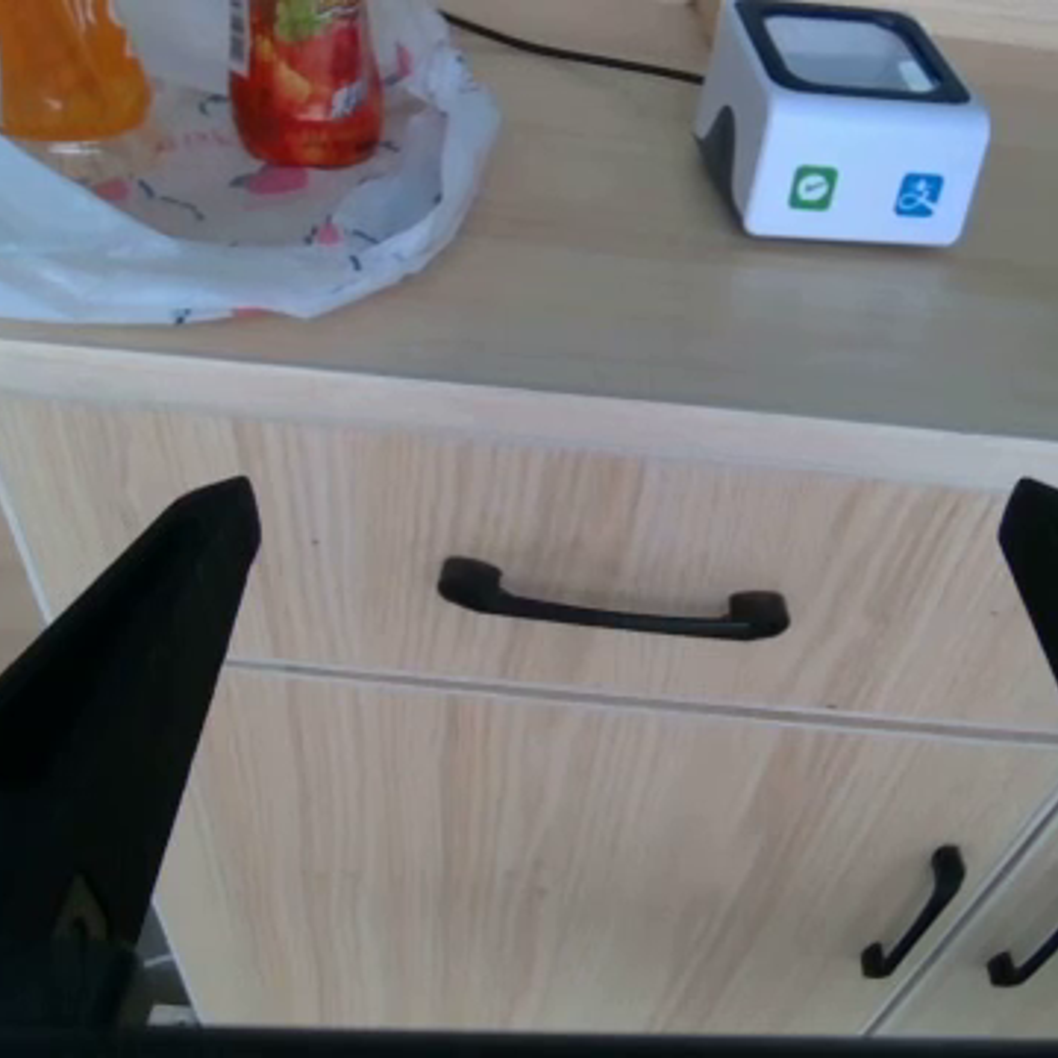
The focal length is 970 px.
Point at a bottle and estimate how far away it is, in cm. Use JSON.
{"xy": [310, 89], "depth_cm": 38.8}
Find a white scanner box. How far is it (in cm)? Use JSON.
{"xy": [844, 127], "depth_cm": 37.4}
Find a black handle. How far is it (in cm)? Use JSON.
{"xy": [753, 621], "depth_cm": 35.6}
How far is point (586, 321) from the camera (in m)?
0.340
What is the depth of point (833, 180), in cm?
38.4
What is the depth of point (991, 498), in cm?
32.7
